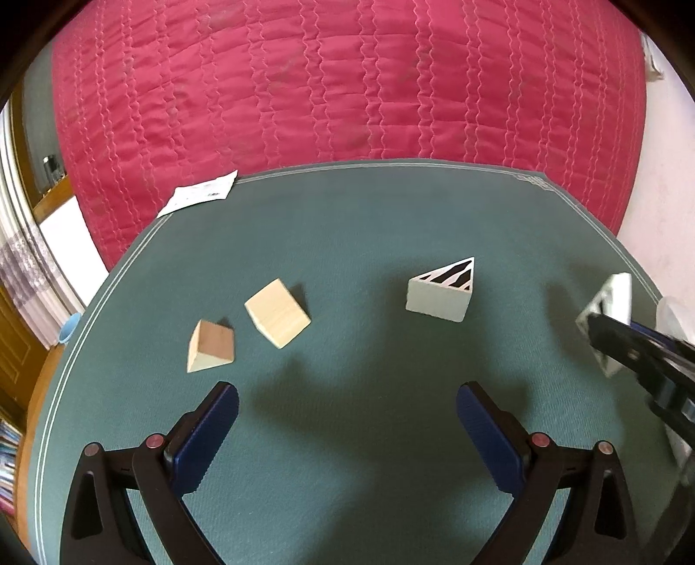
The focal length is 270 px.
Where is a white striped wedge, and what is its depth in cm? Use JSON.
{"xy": [440, 289], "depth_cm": 16.6}
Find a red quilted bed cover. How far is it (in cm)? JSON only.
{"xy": [348, 87], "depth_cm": 36.8}
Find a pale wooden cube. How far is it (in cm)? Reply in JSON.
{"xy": [278, 320], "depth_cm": 17.8}
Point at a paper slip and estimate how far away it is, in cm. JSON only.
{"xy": [200, 196], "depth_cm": 38.9}
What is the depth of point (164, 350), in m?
0.181
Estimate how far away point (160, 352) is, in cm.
17.9
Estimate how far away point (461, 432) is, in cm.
12.9
